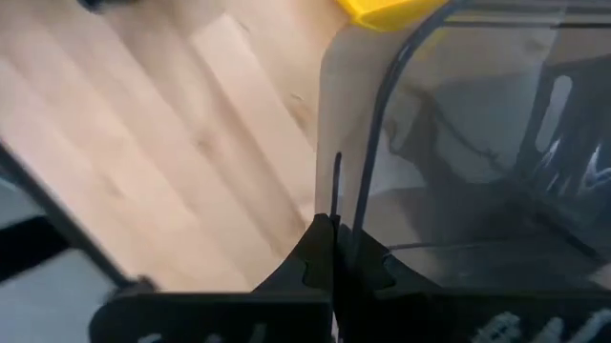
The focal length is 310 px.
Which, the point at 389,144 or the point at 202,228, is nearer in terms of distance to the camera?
the point at 389,144

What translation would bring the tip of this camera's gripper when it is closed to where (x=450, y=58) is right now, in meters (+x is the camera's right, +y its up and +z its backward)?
(0.076, 0.086, -0.072)

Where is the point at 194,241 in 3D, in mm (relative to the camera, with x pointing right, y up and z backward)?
(-111, -70, -314)

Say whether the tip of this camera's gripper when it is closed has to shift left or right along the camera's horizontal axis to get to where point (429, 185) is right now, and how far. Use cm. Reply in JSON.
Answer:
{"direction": "right", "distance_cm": 7.3}

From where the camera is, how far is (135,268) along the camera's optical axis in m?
0.32

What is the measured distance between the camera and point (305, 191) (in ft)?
1.00

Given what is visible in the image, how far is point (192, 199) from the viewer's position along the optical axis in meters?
0.30

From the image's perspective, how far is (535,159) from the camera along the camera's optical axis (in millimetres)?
202

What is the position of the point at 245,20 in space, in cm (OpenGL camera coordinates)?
(-5.0, 13.2, -26.6)

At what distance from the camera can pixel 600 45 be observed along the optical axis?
172 mm

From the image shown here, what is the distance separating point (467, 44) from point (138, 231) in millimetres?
320

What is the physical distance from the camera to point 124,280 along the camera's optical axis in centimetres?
32.0

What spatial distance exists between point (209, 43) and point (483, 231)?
0.868 ft

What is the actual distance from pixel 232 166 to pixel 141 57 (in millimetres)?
124

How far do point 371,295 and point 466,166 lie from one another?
0.17m

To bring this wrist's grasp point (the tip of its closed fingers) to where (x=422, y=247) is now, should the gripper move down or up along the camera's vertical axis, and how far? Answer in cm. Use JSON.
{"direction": "down", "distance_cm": 3.3}

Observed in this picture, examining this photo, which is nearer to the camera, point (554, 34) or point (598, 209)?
point (554, 34)

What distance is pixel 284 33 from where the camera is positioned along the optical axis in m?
0.27

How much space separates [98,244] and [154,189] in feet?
0.28

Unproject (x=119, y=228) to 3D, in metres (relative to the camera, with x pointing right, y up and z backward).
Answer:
(-0.184, -0.055, -0.307)

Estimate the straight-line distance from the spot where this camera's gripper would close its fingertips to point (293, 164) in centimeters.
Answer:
19.3

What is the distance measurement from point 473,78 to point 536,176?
83 millimetres

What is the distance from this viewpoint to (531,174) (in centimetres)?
20.5

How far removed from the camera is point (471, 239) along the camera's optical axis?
0.21 m

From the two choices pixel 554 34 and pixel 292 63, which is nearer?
pixel 554 34

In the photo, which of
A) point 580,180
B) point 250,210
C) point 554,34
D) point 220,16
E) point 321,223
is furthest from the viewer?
point 250,210

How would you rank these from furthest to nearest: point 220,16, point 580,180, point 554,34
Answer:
point 220,16
point 580,180
point 554,34
